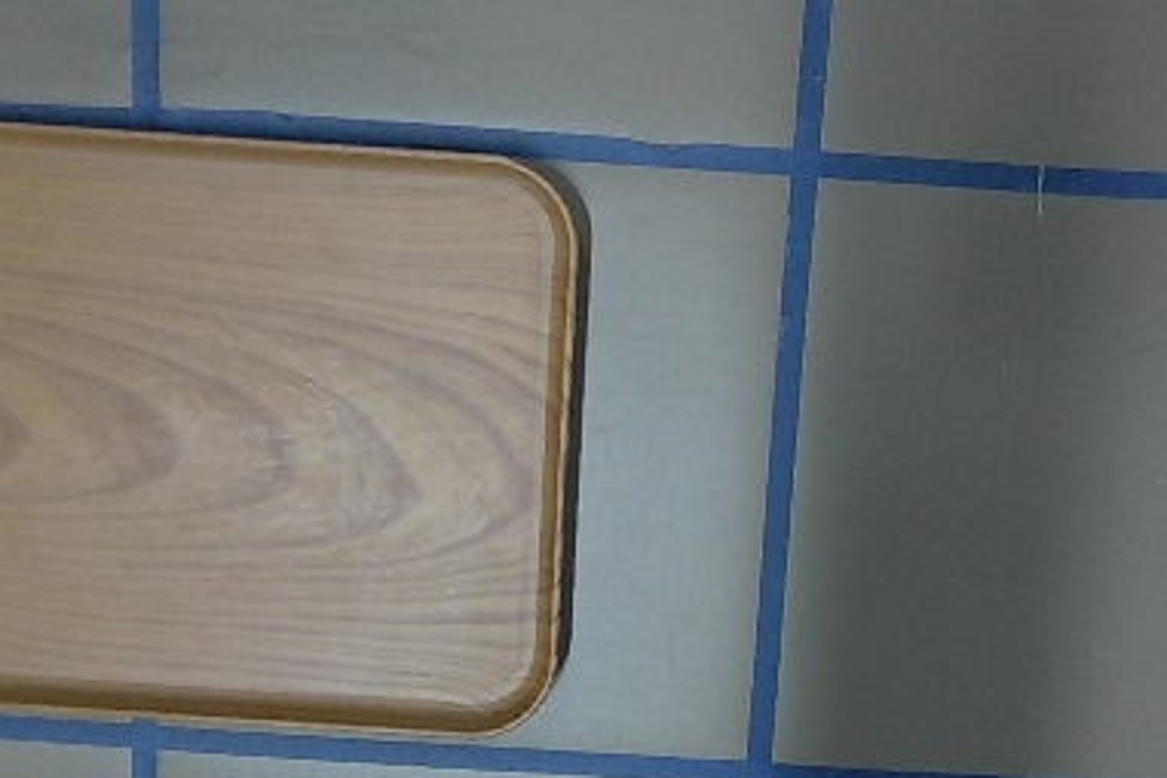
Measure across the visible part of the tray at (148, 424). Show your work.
True size ≈ 22.4 cm
Edge pixels: (136, 713), (172, 135)
Size in pixels = √((172 − 136)² + (713 − 135)²) = 579 px
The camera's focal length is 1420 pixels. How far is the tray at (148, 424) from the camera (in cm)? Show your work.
Distance from the camera = focal length × true size ÷ size in pixels = 1420 × 22.4 ÷ 579 = 54.9 cm
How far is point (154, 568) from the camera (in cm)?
54.3
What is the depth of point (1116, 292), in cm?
53.1
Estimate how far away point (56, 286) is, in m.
0.526
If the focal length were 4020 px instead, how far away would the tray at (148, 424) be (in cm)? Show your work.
Distance from the camera = focal length × true size ÷ size in pixels = 4020 × 22.4 ÷ 579 = 155.5 cm
